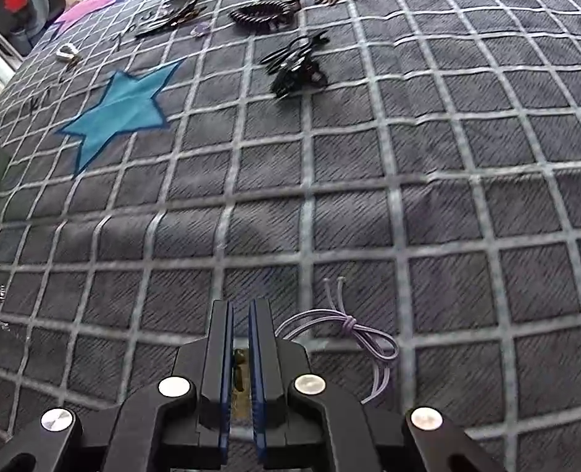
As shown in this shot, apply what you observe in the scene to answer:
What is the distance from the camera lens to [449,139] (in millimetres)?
184

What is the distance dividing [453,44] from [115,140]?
0.255 metres

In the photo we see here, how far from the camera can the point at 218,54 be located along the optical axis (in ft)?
0.914

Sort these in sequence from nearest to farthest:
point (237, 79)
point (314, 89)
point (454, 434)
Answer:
point (454, 434) < point (314, 89) < point (237, 79)

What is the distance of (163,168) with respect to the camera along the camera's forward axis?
228 mm

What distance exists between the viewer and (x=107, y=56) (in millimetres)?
346

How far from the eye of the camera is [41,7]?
1.328 metres

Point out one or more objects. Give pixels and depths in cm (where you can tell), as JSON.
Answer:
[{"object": "grey checked cloth", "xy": [462, 178], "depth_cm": 17.2}, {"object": "lilac cord", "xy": [350, 321]}]

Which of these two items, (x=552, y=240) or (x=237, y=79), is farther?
(x=237, y=79)

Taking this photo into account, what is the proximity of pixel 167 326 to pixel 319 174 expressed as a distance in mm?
108

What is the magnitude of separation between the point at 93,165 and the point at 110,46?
8.06 inches

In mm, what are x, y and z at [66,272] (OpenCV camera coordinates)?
(-138, 25, 207)

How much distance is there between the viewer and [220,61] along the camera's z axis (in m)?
0.273

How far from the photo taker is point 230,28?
297 mm

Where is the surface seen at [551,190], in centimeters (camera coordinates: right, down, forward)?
(13.1, -2.0, 15.5)

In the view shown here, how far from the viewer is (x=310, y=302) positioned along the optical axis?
16.2 cm

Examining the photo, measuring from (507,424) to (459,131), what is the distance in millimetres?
144

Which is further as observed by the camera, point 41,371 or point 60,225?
point 60,225
